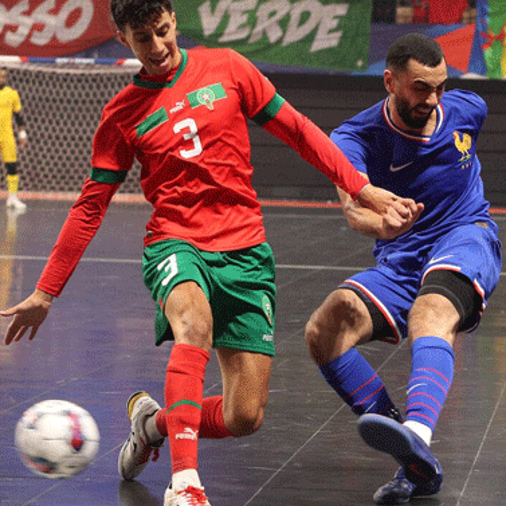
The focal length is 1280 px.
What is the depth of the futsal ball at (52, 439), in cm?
468.0
